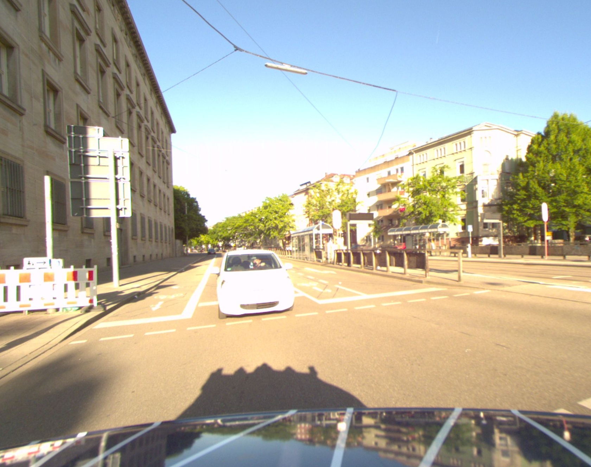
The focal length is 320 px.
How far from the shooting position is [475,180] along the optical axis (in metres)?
38.9

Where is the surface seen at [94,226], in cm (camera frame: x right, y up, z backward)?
(-1107, 31, -2072)

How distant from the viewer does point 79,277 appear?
8634 mm

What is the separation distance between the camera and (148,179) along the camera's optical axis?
3637 cm

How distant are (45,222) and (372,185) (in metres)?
50.2

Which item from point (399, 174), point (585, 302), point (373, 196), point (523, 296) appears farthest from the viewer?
point (373, 196)

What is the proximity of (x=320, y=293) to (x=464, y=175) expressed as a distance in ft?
115

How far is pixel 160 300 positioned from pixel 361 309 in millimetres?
7125

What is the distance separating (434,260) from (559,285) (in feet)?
51.3

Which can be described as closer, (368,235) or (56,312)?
(56,312)

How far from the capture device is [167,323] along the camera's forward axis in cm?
789

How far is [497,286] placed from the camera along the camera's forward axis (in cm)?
926

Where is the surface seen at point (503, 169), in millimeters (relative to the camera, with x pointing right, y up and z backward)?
(27744, 8590, -38486)

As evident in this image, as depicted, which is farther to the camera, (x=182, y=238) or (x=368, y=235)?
(x=182, y=238)

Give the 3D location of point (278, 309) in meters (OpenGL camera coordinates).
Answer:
(-0.28, -1.62, -6.90)

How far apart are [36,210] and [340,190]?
5350cm

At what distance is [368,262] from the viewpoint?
15813 millimetres

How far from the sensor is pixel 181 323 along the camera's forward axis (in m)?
7.86

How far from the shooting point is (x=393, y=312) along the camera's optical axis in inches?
280

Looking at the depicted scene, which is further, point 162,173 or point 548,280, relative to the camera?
point 162,173

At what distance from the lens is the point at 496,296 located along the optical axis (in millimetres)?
7769

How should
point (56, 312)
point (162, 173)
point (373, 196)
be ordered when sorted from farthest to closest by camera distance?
point (373, 196), point (162, 173), point (56, 312)

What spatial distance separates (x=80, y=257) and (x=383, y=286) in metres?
15.7
